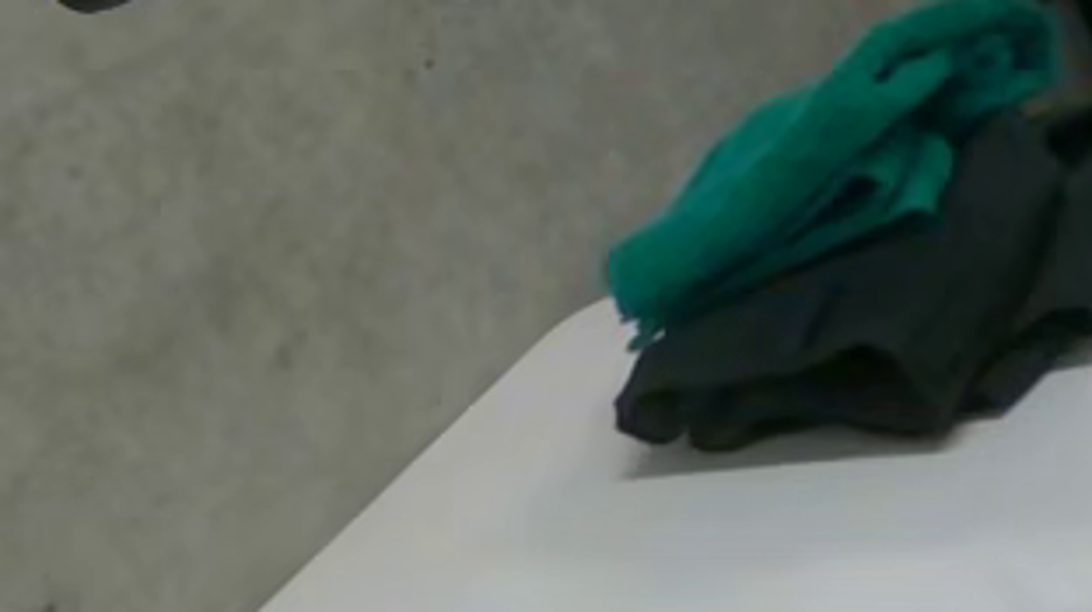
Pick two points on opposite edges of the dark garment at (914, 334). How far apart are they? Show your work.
True size ≈ 8.4 cm
Endpoints: (858, 249), (968, 415)
Apparent size = √((968 - 858)² + (415 - 249)²) = 199 px
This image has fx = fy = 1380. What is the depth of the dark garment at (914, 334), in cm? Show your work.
Depth = focal length × true size / apparent size = 1380 × 8.4 / 199 = 58.3 cm
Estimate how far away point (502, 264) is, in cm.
98.7
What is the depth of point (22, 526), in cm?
69.4
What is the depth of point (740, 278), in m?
0.65
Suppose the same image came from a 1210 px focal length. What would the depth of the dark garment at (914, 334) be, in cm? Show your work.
Depth = focal length × true size / apparent size = 1210 × 8.4 / 199 = 51.1 cm
